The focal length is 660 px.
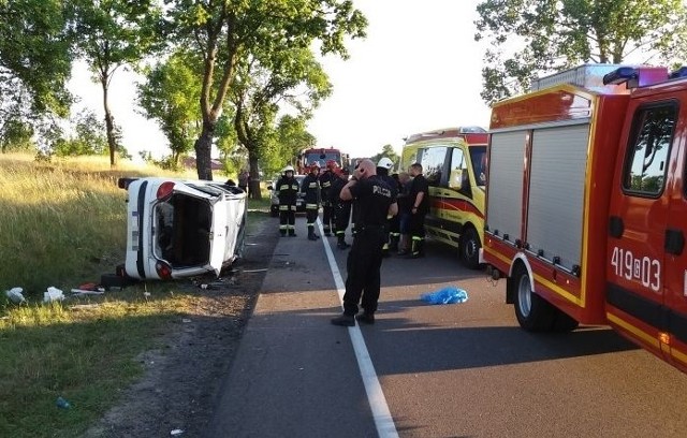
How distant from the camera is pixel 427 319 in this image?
7730 millimetres

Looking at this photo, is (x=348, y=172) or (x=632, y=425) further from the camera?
(x=348, y=172)

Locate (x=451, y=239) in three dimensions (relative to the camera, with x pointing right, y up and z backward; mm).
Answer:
(2050, -398, -12500)

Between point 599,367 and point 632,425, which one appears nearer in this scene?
point 632,425

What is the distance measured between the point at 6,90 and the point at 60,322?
17099 millimetres

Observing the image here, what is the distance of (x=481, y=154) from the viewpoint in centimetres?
1168

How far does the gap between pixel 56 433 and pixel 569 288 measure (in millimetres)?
4129

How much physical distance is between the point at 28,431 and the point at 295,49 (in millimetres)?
21482

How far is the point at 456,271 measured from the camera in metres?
11.3

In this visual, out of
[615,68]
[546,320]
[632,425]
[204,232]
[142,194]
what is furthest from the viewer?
[204,232]

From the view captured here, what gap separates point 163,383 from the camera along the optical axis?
546 cm

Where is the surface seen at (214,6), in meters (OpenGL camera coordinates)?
(-3.32, 5.44, -16.88)

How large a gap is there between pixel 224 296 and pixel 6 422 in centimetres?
477

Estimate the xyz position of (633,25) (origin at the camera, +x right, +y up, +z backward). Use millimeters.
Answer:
(11412, 7615, -25859)

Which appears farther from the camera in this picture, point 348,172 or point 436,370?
point 348,172

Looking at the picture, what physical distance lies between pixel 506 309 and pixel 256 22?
12859mm

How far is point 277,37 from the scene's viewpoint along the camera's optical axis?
19.5 metres

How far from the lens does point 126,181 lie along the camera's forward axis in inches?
357

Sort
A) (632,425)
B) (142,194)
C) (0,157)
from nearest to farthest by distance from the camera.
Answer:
(632,425) → (142,194) → (0,157)

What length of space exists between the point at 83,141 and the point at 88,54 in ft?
38.2

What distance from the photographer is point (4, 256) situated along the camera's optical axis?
32.2 feet

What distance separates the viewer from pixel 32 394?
197 inches

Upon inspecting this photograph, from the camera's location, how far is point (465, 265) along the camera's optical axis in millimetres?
11820
